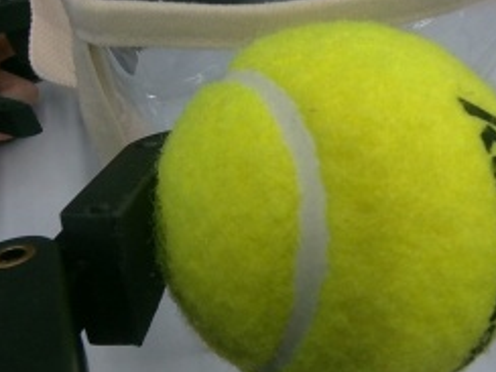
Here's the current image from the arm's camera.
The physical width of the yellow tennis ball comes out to 5.2 cm.
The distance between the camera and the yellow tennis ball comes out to 4.8 cm.
